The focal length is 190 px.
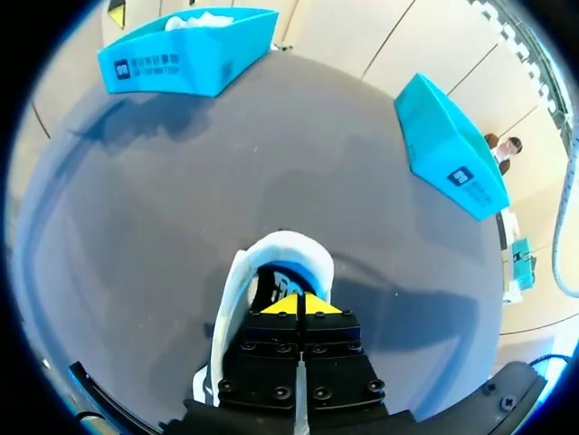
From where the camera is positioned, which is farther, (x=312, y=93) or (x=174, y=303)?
(x=312, y=93)

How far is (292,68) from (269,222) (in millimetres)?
410

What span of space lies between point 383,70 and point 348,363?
1681mm

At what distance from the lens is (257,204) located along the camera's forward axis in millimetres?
222

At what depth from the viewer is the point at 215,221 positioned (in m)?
0.201

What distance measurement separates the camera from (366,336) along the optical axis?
0.677 feet

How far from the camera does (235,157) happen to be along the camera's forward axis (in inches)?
9.22

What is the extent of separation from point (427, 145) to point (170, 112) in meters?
0.484

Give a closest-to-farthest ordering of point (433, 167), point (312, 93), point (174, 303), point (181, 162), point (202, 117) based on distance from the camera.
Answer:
point (174, 303) → point (181, 162) → point (202, 117) → point (433, 167) → point (312, 93)

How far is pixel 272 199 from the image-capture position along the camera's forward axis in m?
0.231

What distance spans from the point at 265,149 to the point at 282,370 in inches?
10.13

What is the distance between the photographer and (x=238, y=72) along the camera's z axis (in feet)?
0.942

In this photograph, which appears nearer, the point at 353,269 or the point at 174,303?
the point at 174,303

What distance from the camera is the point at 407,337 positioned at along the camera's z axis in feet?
0.726

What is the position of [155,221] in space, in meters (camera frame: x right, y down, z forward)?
(-0.174, -0.002, 0.177)

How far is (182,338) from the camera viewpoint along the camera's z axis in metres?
0.146

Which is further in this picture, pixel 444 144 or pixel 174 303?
pixel 444 144

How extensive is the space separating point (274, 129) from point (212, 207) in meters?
0.156

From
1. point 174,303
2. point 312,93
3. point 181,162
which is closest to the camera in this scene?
point 174,303

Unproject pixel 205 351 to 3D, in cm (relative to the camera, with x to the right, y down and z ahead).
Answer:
(-10.2, 13.6, 15.0)

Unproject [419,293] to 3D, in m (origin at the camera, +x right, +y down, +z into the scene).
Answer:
(0.191, 0.114, 0.253)

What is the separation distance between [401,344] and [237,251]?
0.267 m

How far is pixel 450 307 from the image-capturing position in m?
0.267
